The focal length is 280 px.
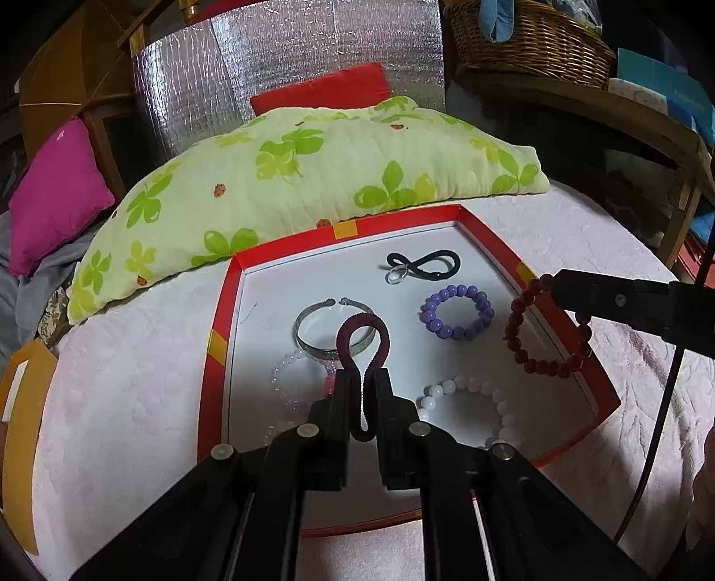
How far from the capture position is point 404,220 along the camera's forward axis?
0.968 feet

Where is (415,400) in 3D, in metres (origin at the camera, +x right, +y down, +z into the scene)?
(0.038, 0.060, 0.168)

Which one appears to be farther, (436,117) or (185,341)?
(436,117)

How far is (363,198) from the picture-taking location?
1.079 feet

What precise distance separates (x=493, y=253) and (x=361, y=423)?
21.7 centimetres

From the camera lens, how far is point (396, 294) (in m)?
0.235

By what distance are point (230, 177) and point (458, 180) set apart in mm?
313

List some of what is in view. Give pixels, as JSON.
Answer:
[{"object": "purple bead bracelet", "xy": [458, 311]}, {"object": "white bead bracelet", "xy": [469, 398]}, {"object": "maroon hair tie", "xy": [362, 340]}, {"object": "full dark red bead bracelet", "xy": [543, 326]}, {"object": "silver bangle", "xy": [309, 340]}, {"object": "small ring", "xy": [397, 274]}]

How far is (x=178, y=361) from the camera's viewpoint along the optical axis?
0.218 metres

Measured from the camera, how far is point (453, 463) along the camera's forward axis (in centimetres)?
6.4

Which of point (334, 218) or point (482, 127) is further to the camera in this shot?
point (482, 127)

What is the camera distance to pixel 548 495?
0.046 meters

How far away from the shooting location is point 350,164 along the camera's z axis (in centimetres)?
31.5

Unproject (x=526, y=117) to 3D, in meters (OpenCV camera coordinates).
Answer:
(0.642, -0.718, 0.705)

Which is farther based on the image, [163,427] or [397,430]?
[163,427]

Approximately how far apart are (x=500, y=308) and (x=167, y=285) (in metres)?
0.403

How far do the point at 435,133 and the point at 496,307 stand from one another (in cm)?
27.5

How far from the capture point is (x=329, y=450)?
7.6cm
